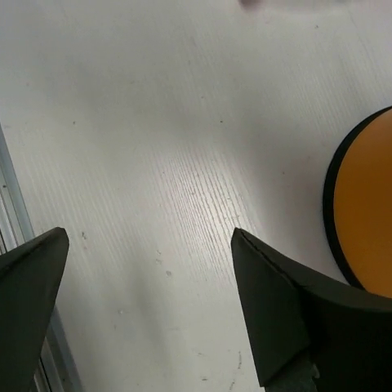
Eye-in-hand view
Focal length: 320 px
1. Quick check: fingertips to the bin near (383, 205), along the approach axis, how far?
around 6.5 centimetres
